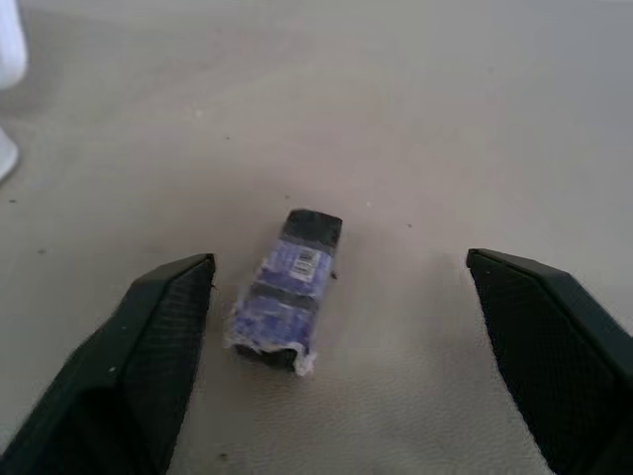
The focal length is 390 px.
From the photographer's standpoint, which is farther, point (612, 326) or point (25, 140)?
point (25, 140)

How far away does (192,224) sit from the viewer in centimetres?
12.2

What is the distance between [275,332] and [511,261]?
5.4 cm

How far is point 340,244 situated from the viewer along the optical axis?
0.12 m

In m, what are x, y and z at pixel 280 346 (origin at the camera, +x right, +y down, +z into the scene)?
(-0.007, 0.025, 0.086)

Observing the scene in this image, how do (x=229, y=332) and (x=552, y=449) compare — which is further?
(x=229, y=332)

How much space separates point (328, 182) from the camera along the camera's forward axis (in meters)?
0.14

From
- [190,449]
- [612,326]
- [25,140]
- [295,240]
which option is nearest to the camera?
[612,326]

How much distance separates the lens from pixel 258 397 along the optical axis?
0.299 ft

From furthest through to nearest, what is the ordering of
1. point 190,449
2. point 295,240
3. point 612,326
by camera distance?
1. point 295,240
2. point 190,449
3. point 612,326

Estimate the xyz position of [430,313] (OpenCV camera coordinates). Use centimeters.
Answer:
(3.2, 2.1, 10.6)

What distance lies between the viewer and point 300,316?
9.0 centimetres

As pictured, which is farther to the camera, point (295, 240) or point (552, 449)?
point (295, 240)

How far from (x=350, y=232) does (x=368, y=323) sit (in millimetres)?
31

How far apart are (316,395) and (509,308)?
48 mm

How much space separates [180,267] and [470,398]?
0.240 ft

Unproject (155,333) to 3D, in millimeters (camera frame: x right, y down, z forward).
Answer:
(-26, 17, 65)

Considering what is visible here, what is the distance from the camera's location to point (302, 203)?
0.426 feet

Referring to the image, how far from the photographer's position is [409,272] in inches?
4.49

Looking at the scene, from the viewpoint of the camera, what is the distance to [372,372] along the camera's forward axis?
9.6 cm

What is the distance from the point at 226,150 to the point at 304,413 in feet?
0.31

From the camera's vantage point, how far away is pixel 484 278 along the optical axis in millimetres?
95

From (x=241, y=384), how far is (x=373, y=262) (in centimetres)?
5.0
